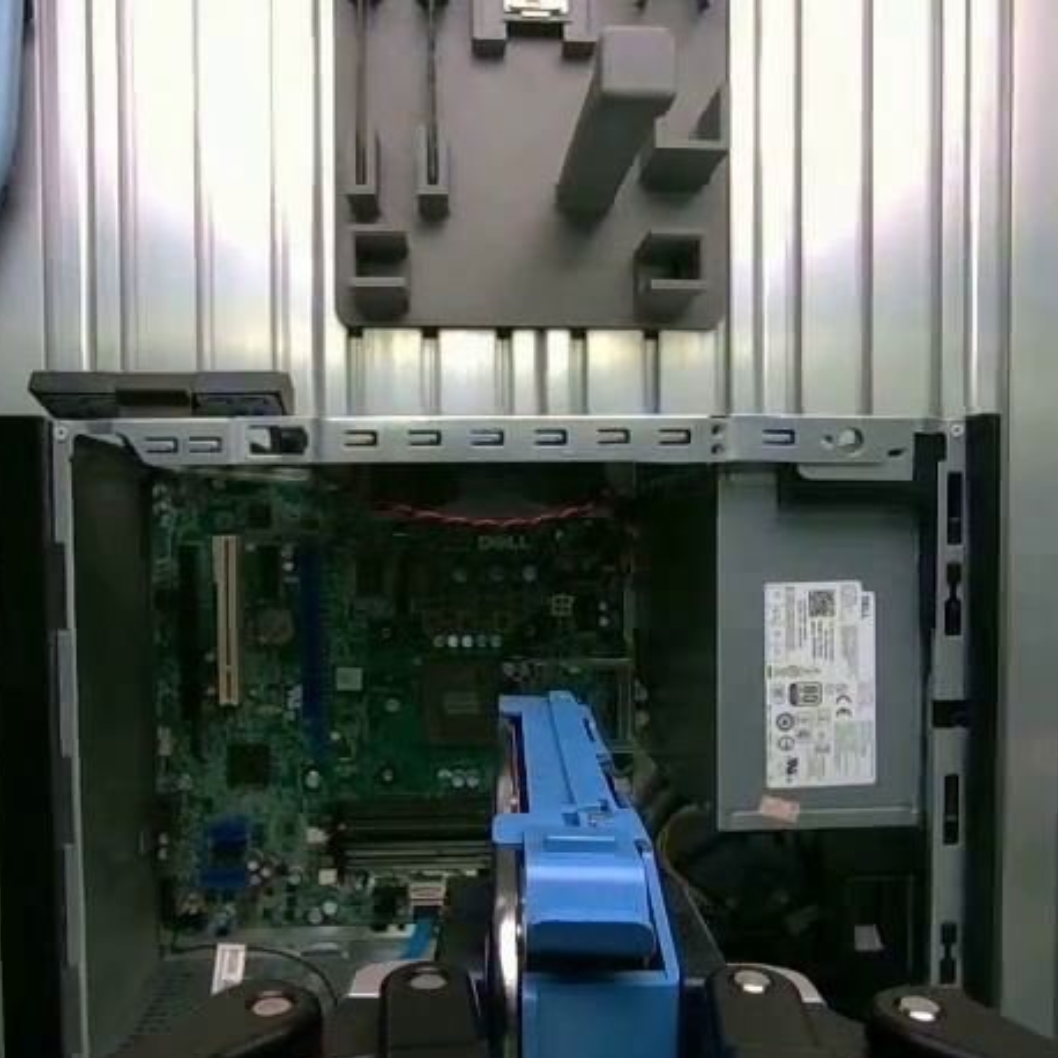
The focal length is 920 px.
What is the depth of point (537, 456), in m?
0.318
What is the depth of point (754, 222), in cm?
49.2
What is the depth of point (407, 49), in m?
0.471
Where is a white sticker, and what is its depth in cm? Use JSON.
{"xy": [821, 680], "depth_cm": 34.2}
